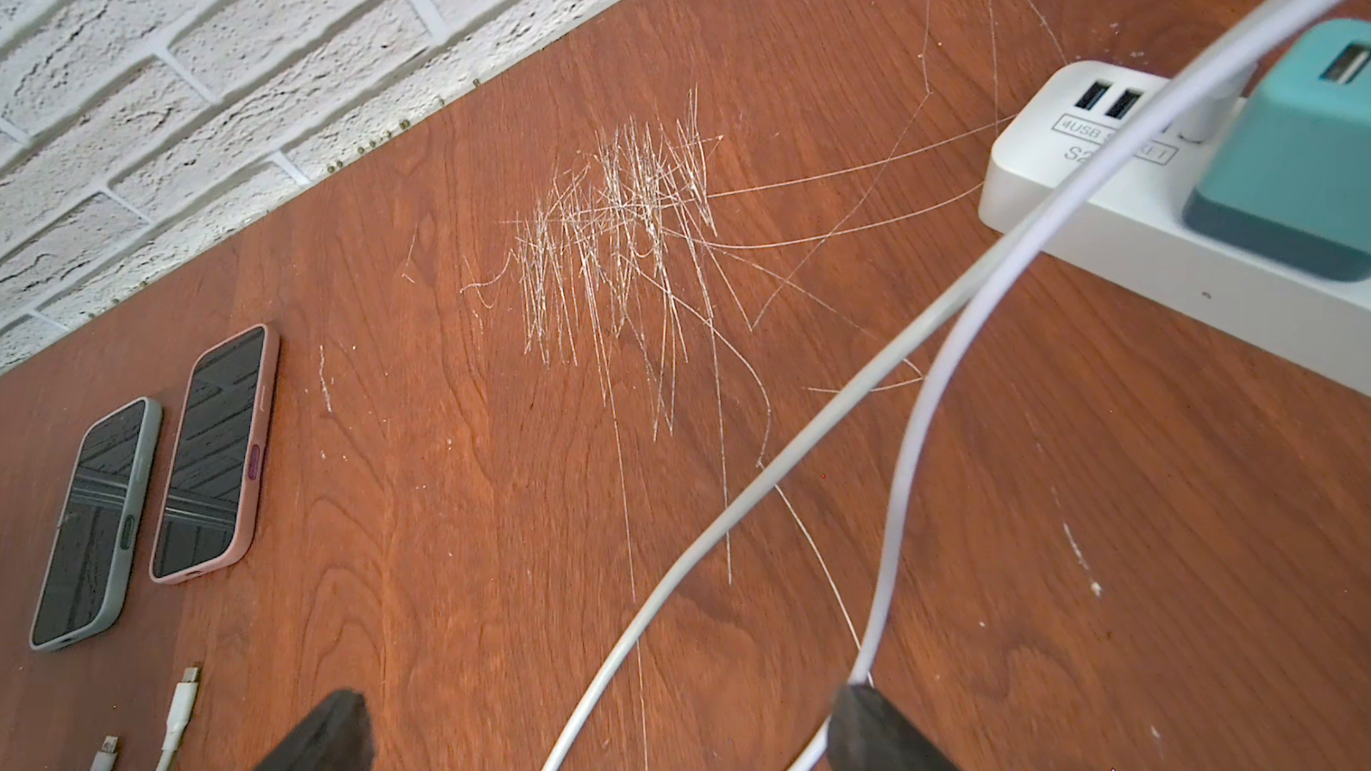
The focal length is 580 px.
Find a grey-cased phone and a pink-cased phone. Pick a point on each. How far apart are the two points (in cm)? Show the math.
Grey-cased phone: pixel (91, 523), depth ≈ 39.6 cm
Pink-cased phone: pixel (212, 459), depth ≈ 36.7 cm
Offset across the image ≈ 11.1 cm
Depth offset = 39.6 − 36.7 = 2.9 cm
Straight-line distance = √(offset across the image² + depth offset²) = √(11.1² + 2.9²) = 11.5 cm
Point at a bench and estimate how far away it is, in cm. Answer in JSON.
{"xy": [432, 567], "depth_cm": 27.7}
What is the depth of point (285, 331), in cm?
41.2
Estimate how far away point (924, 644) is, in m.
0.187
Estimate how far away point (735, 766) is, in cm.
19.5
